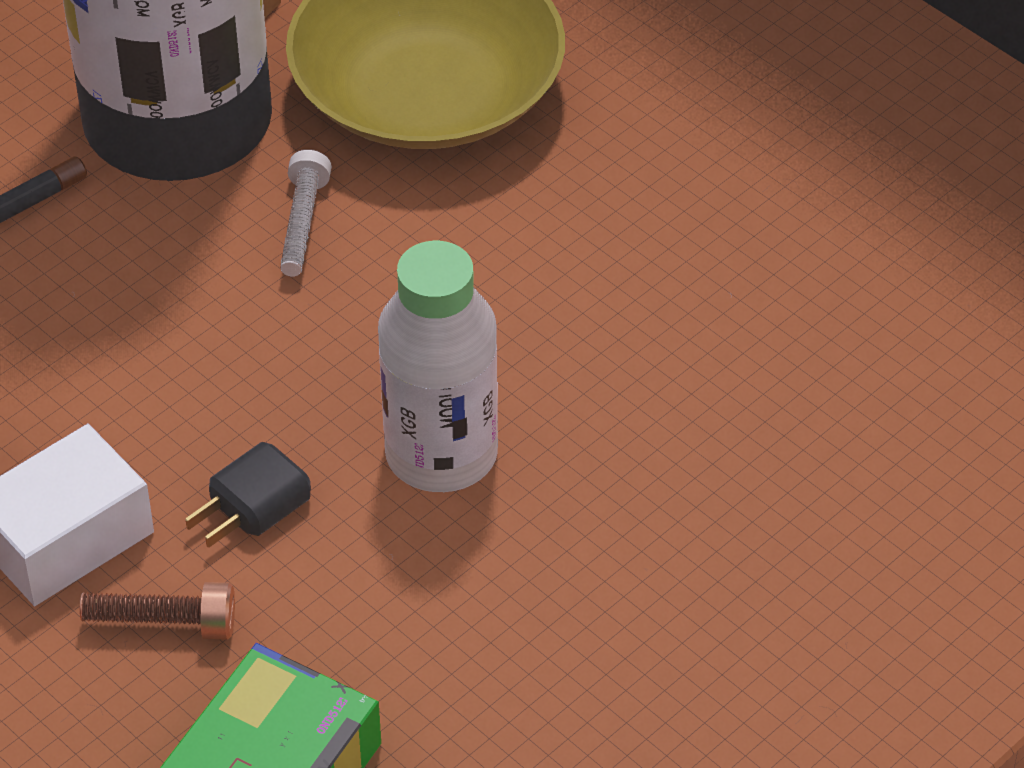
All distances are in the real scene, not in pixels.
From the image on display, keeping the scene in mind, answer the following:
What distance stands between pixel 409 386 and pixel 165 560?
0.126 meters

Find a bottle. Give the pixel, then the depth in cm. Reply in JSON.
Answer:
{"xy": [438, 372], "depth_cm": 125.1}

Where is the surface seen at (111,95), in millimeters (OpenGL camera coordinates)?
(-178, 128, -1394)

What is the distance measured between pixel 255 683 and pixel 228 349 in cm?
20.1

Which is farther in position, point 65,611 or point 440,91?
point 440,91

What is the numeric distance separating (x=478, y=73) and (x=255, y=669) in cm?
36.7

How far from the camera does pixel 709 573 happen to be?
1.281 m

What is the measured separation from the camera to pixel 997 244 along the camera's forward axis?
55.07 inches

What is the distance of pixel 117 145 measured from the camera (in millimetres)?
1419

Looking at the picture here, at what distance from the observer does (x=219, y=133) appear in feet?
4.637

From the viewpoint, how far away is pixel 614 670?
125.0 centimetres

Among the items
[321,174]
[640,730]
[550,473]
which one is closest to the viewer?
[640,730]

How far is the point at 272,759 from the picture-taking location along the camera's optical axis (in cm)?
118.8

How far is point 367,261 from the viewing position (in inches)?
54.88

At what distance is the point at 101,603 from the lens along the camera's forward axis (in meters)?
1.254

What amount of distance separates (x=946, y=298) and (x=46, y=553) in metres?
0.410

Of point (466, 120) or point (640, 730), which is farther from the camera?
point (466, 120)

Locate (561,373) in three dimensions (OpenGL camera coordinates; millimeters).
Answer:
(21, 5, -1351)

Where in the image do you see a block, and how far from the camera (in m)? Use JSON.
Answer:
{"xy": [69, 513], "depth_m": 1.260}
